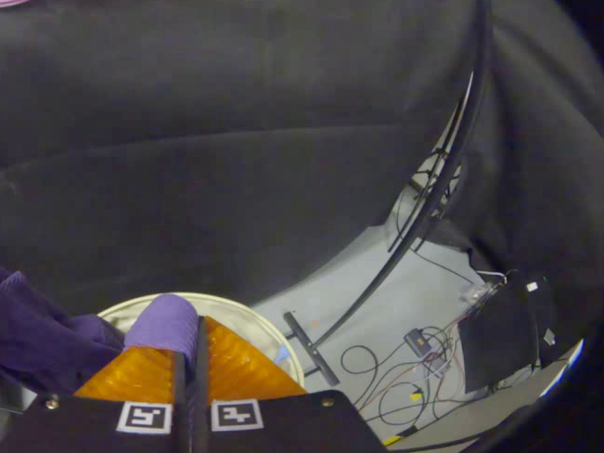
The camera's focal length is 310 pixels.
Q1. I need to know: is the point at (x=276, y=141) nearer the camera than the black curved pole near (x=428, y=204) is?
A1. no

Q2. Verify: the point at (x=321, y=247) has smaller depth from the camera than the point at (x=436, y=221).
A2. yes

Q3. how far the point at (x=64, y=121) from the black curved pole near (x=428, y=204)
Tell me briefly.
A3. Somewhere around 52.9 centimeters.

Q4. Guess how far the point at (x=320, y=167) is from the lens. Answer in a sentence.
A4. It's roughly 65.5 centimeters from the lens.

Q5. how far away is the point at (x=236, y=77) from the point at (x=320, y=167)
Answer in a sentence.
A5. They're about 30.6 centimeters apart.

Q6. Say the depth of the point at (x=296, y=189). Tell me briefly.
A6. Roughly 67.5 centimeters.

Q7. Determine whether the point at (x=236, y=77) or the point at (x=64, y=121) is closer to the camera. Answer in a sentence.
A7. The point at (x=64, y=121) is closest.

